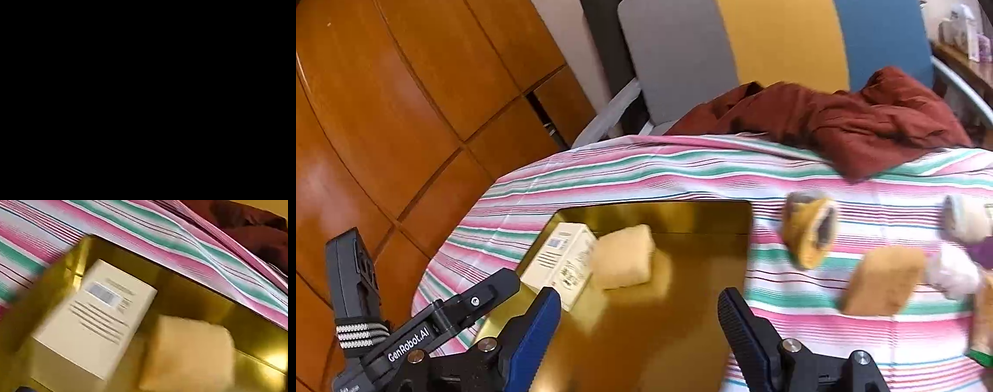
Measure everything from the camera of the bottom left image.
The white box at pixel (96, 333) measures 5.5 centimetres across.
The picture puts the white box at pixel (96, 333) at a depth of 19.5 centimetres.
